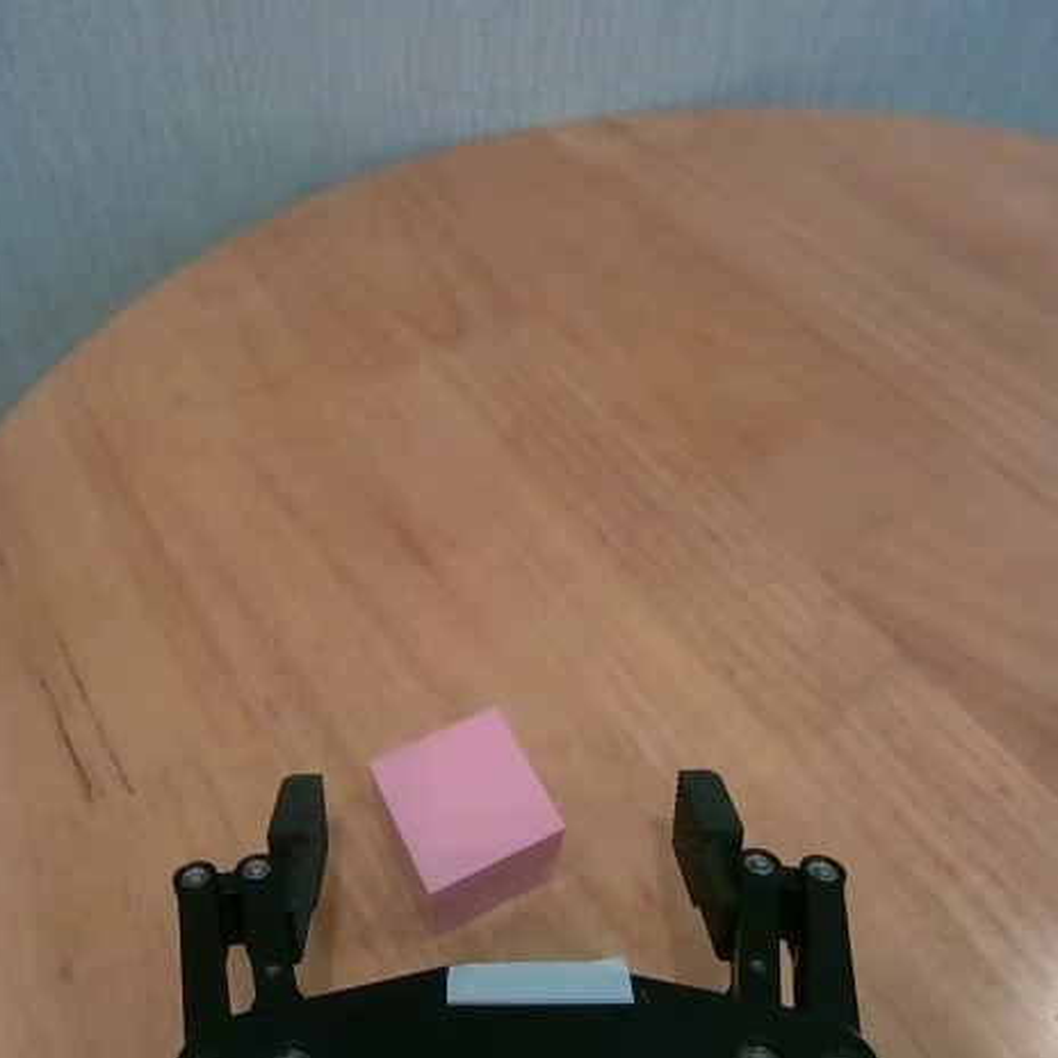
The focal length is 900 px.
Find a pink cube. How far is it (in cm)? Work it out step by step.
Location: (479, 822)
Edges: (436, 732), (508, 897)
Apparent span = √((508 - 436)² + (897 - 732)²) = 180 px
Actual span ≈ 3.8 cm
Distance from the camera = focal length · actual span / apparent span = 900 · 3.8 / 180 = 19.0 cm
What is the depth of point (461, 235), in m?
0.345
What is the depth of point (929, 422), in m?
0.283
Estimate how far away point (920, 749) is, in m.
0.215
